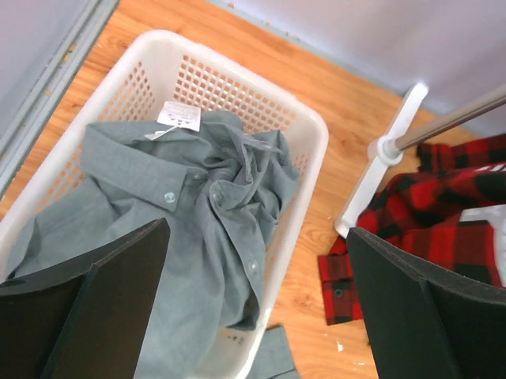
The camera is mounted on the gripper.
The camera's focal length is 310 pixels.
Does the plaid shirt located at [415, 213] lie more than 0.7 m away from the gripper's fingertips in a direct line? no
The plaid shirt located at [415, 213] is fixed in place; which horizontal direction should the grey shirt located at [220, 181] be shifted to reach it? right
